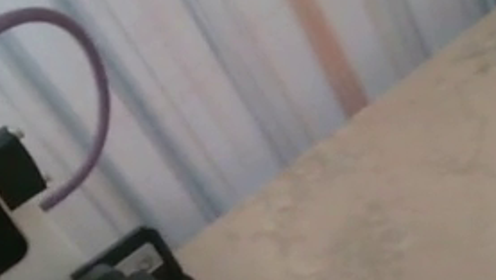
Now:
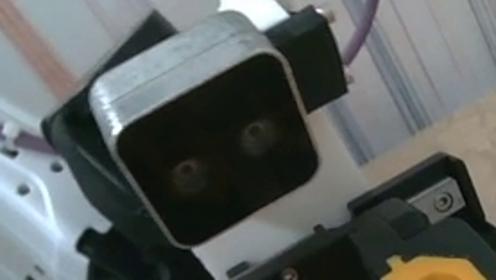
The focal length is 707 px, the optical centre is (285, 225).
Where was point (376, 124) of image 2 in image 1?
[176, 218]
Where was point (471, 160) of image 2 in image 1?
[261, 241]
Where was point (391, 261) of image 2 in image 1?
moved
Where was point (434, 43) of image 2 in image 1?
[218, 140]
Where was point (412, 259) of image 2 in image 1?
moved
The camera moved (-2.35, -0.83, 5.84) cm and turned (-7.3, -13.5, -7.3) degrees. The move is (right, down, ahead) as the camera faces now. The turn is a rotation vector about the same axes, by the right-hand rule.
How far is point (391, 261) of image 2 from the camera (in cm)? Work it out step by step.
Match in image 1: it moved, so can't triangulate
Estimated depth ~ 17.5 cm
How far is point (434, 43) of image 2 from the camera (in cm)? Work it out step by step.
Match in image 1: (218, 140)
Lens distortion: small
With the camera's turn undone = (218, 140) rotated by (7.3, 13.5, 7.3) degrees = (403, 48)
Parallax in x = 403 - 434 = -31 px
Pixels from centre = 403 - 285 = 118 px
Depth = (focal length * move right - pixels from centre * move ahead) / parallax = (707 * (-2.35) - 118 * 5.84) / (-31) = (-1661.45 - 689.12) / (-31) = -2350.57 / (-31) = 75.8 cm
